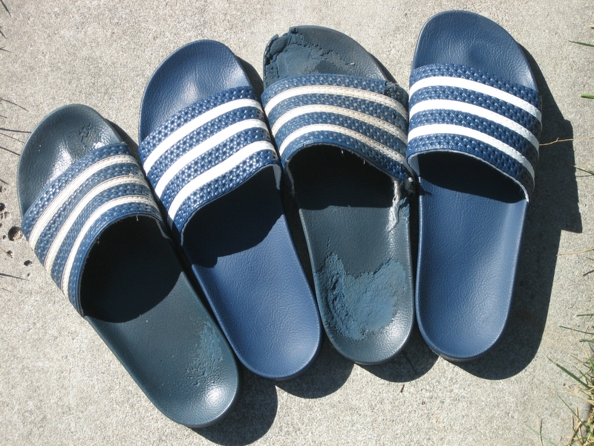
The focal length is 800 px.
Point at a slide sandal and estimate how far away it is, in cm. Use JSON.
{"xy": [469, 178], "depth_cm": 67.4}
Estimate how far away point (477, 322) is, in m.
0.654
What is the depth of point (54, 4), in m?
0.727
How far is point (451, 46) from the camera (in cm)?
68.5
